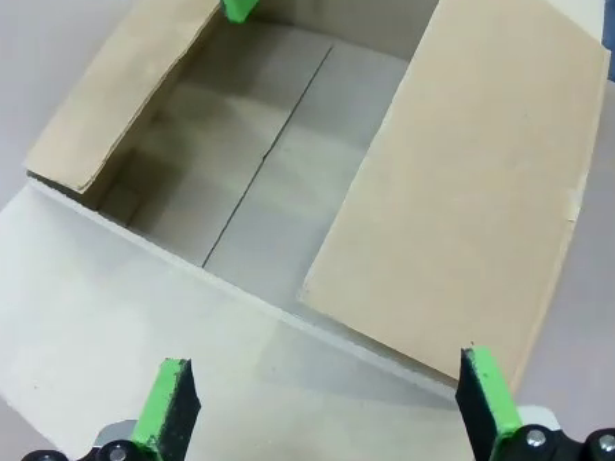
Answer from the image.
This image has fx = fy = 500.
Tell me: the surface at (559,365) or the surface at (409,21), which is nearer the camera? surface at (559,365)
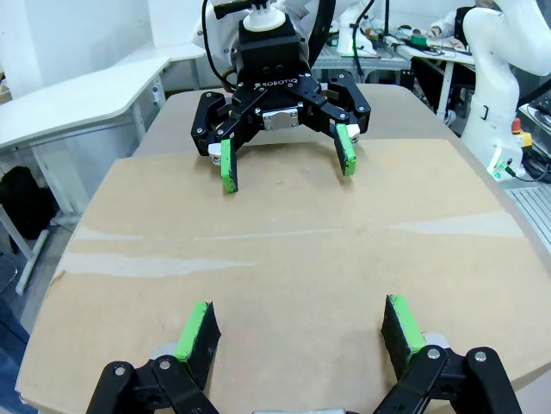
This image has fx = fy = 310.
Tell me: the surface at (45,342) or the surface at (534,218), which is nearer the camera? surface at (45,342)
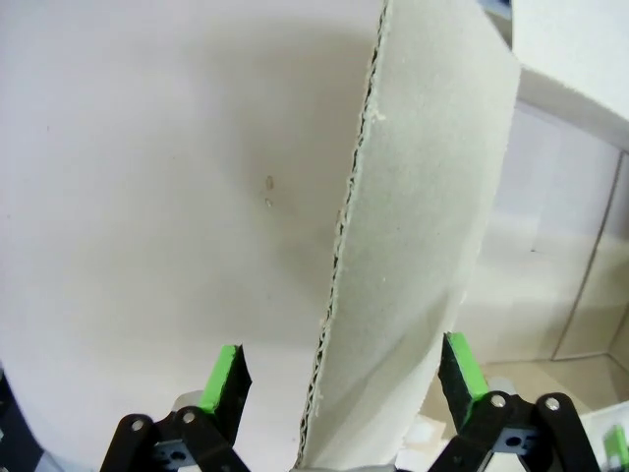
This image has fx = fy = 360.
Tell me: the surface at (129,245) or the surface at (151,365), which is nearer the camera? surface at (129,245)
